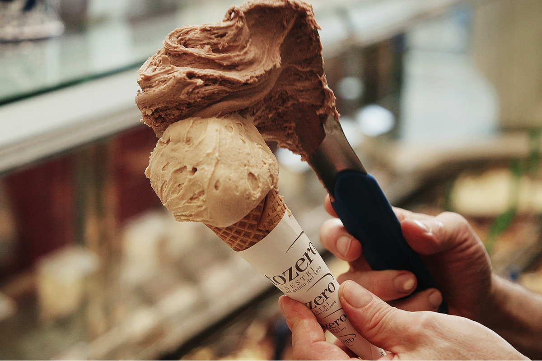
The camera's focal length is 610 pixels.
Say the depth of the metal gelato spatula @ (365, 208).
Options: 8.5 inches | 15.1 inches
15.1 inches
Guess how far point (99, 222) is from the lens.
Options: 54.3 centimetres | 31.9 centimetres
54.3 centimetres
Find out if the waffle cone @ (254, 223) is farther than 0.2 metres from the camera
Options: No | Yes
Yes
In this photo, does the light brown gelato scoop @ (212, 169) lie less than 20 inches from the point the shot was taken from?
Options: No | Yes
Yes
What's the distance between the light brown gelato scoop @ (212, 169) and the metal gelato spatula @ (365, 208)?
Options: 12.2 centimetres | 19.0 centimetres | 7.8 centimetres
12.2 centimetres
